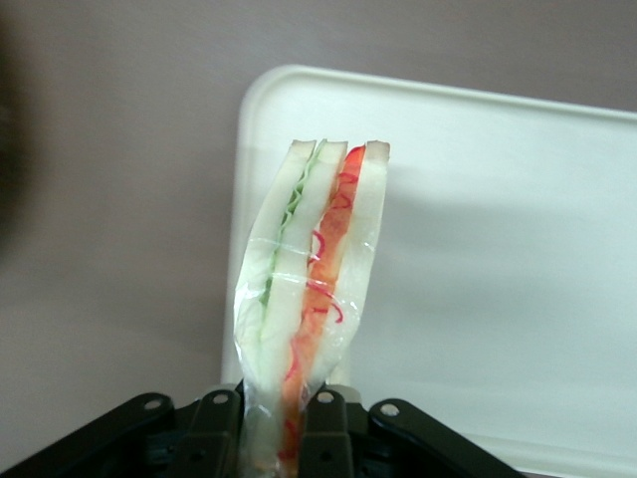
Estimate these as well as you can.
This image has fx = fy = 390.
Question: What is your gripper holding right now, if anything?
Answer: I am holding a wrapped sandwich wedge, or something made to look like one.

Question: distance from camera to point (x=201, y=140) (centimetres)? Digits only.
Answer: 25.4

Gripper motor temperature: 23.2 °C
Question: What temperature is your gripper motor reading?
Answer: My gripper motor is reading 23.2 °C.

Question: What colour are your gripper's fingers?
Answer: Black

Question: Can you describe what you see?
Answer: A black gripper holds a sandwich wedge in clear wrapping above a pale rectangular tray on a grey-brown surface.

